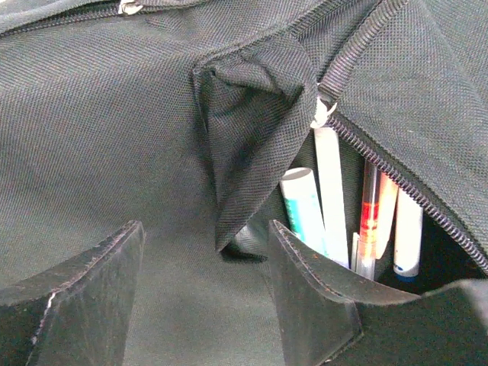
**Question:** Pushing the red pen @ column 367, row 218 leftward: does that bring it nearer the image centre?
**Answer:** Yes.

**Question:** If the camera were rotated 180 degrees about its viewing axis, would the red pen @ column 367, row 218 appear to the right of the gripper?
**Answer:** No.

